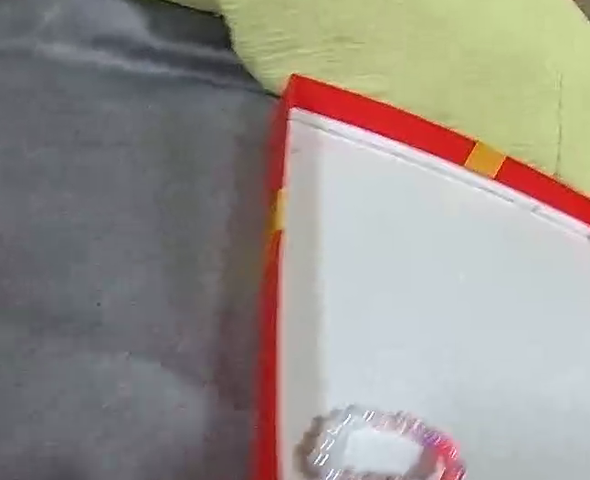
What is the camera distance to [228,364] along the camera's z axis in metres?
0.200

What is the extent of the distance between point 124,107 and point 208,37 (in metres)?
0.087

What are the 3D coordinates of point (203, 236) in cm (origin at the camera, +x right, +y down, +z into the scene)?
(-3.9, -0.2, 24.1)

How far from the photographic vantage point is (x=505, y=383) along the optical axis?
24.0cm

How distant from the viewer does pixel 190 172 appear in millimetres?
270

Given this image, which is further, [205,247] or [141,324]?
[205,247]

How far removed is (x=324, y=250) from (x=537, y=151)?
195 millimetres

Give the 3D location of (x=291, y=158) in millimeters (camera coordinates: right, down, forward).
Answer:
(-2, -44, 302)

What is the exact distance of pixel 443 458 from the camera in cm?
19.1

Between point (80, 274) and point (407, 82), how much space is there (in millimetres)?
227

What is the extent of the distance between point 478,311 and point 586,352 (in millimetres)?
79

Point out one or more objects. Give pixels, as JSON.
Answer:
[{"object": "pale pink bead bracelet", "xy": [381, 447]}]

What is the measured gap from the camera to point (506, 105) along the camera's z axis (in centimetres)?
34.2

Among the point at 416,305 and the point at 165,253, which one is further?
the point at 416,305

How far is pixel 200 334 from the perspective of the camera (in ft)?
0.672

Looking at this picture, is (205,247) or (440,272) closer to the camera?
(205,247)

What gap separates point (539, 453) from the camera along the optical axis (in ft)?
0.714

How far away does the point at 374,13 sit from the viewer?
30.7 cm
